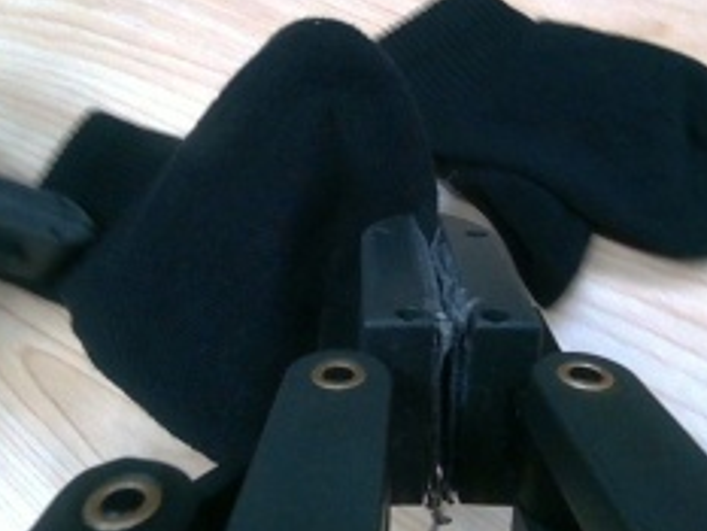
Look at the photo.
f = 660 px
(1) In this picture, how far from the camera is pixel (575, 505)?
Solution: 6.2 cm
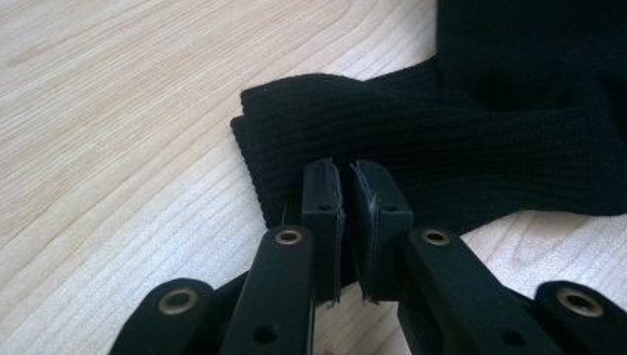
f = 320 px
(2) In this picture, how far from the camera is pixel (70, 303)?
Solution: 11.1 cm
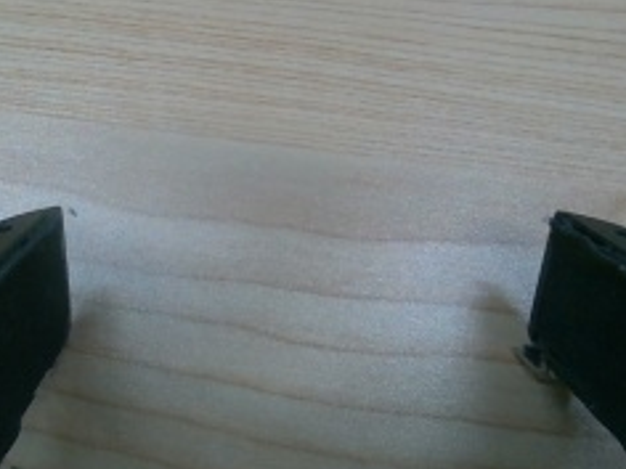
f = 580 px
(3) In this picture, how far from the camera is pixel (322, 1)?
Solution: 13.9 cm
